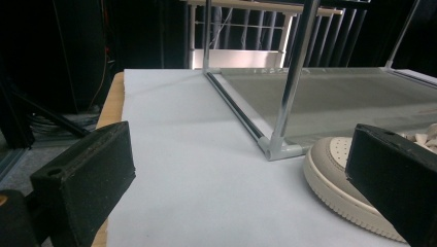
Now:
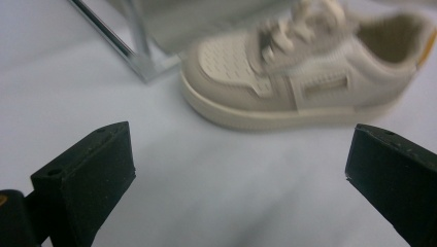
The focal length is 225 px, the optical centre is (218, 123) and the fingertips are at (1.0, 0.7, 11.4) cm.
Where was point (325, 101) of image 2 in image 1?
out of view
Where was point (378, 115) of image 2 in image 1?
out of view
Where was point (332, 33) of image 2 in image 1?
out of view
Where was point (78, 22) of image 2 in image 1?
[224, 107]
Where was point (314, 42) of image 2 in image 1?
out of view
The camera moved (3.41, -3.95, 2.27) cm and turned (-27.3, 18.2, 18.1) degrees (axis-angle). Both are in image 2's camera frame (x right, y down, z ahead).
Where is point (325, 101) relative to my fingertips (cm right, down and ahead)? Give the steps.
Match in image 1: out of view, so can't triangulate
Depth by eye: about 15.1 cm
Right of the camera = (x - centre x) * depth / focal length = (325 - 218) * 15.1 / 225 = 7.2 cm
Down from the camera = (y - centre y) * depth / focal length = (101 - 123) * 15.1 / 225 = -1.5 cm
From the fingertips = (right, down, depth) - fingertips = (7.2, -1.5, 15.1) - (1.0, 0.7, 11.4) = (6.2, -2.2, 3.7) cm
Would the fingertips close on that exact spot? no
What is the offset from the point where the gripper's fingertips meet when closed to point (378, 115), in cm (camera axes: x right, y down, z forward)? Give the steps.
Match in image 1: out of view, so can't triangulate
Depth by eye: about 16.7 cm
Right of the camera = (x - centre x) * depth / focal length = (378 - 218) * 16.7 / 225 = 11.9 cm
Down from the camera = (y - centre y) * depth / focal length = (115 - 123) * 16.7 / 225 = -0.6 cm
From the fingertips = (right, down, depth) - fingertips = (11.9, -0.6, 16.7) - (1.0, 0.7, 11.4) = (10.9, -1.3, 5.3) cm
Would the fingertips close on that exact spot? no
